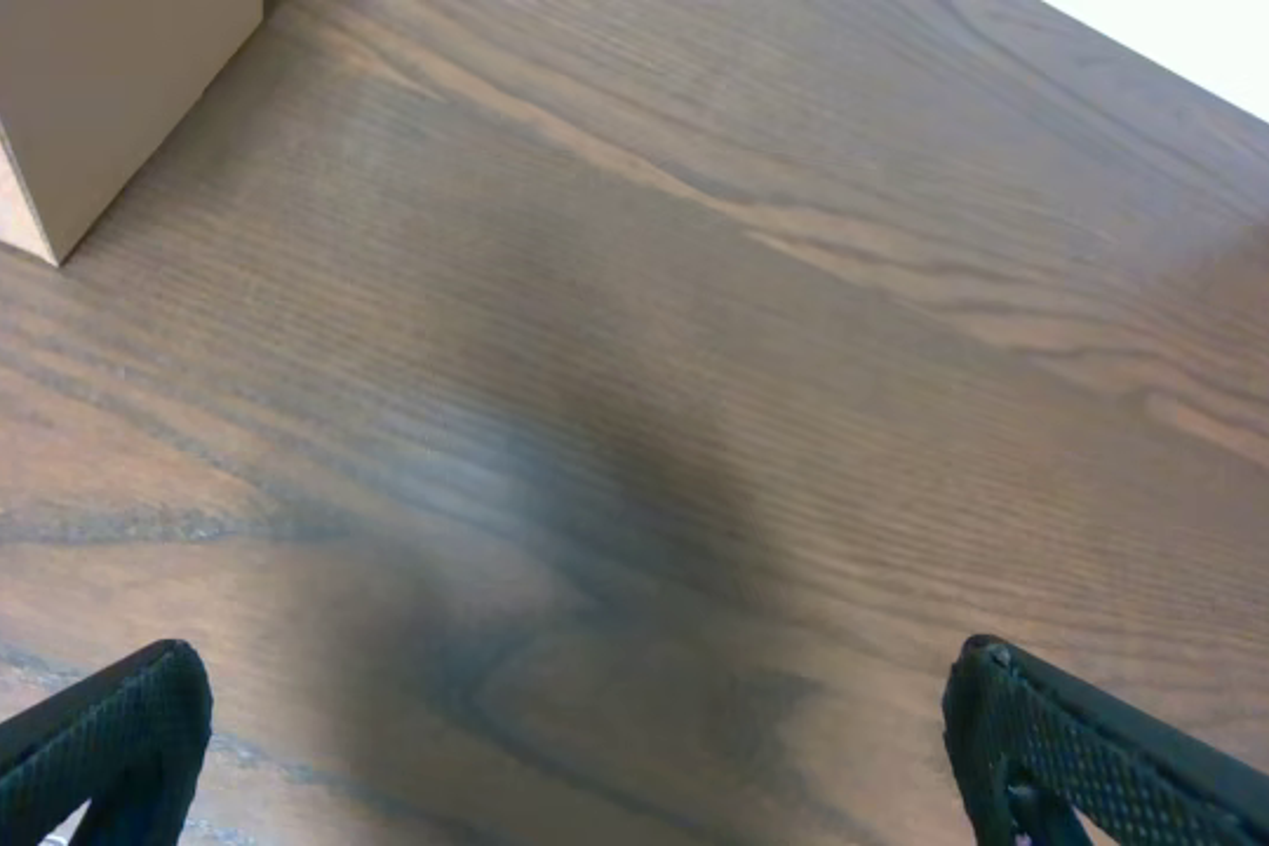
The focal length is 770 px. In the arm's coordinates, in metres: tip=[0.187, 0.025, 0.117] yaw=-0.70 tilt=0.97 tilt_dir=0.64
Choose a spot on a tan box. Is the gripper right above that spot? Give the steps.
Tan box: pixel (3, 102)
Going straight down, the gripper lands at: (414, 772)
Gap right in the picture ≈ -0.122 m
Gap up in the picture ≈ 0.135 m
Picture right, in the arm's axes = (cos(yaw), sin(yaw)) = (cos(-0.70), sin(-0.70)) = (0.765, -0.644)
Picture up, in the arm's axes = (-sin(yaw), cos(yaw)) = (0.644, 0.765)
Move = gap right * picture right + gap up * picture up = -0.122 * (0.765, -0.644) + 0.135 * (0.644, 0.765) = (-0.006, 0.182) m
Goal = tip + move = (0.187, 0.025) + (-0.006, 0.182) = (0.181, 0.207) m
Distance to move = sqrt((-0.006)^2 + 0.182^2) = 0.182 m
Lined up (within 0.02 m)? 0.182 >= 0.02, so no
